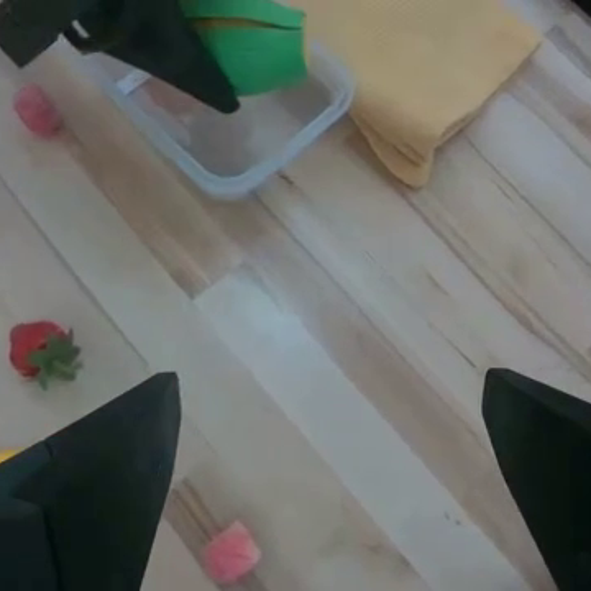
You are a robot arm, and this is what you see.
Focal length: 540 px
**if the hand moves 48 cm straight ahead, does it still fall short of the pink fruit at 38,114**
Nope

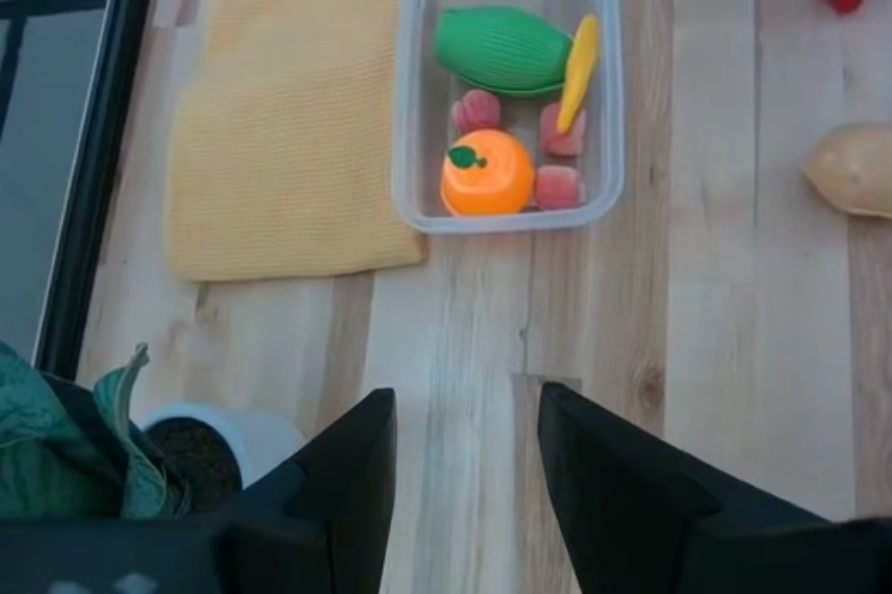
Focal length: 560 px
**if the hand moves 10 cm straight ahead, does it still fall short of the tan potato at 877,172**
Yep

